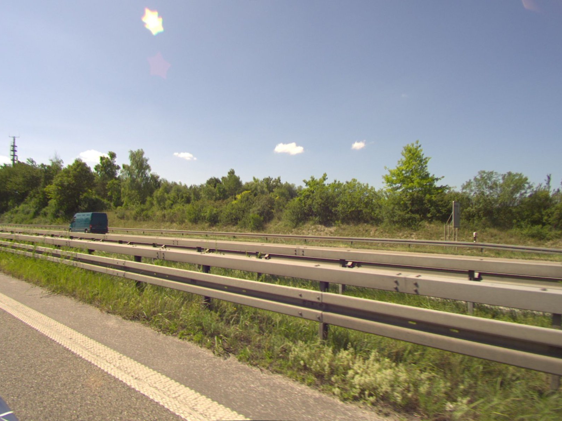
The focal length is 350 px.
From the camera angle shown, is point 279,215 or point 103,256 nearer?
point 103,256

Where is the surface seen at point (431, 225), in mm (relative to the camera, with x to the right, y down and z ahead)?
(12344, 1220, 30015)

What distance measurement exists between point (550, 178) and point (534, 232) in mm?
5043

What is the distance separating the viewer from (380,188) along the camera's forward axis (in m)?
36.3

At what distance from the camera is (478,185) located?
28168 mm

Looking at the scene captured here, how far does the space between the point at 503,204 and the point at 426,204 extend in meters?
5.33

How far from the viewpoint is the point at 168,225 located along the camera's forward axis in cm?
5170

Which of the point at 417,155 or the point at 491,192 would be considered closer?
the point at 491,192

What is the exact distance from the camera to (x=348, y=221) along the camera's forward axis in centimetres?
3507

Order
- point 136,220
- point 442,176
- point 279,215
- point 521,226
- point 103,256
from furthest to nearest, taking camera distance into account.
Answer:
point 136,220
point 279,215
point 442,176
point 521,226
point 103,256

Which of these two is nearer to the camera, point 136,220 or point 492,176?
point 492,176

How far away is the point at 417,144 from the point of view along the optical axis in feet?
108

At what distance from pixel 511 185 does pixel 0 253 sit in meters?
30.9

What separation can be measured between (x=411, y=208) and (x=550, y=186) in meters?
9.54

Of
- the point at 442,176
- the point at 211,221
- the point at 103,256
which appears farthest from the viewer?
the point at 211,221

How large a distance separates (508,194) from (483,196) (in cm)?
155

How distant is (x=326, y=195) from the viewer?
3606 cm

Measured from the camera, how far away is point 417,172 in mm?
32153

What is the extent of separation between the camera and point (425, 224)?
98.6ft

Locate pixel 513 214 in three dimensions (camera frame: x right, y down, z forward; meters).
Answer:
(17.59, 0.26, 28.02)

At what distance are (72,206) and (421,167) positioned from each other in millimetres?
64047

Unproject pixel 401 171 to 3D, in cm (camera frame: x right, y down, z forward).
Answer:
(1072, -338, 3224)

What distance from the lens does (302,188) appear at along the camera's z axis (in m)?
38.7
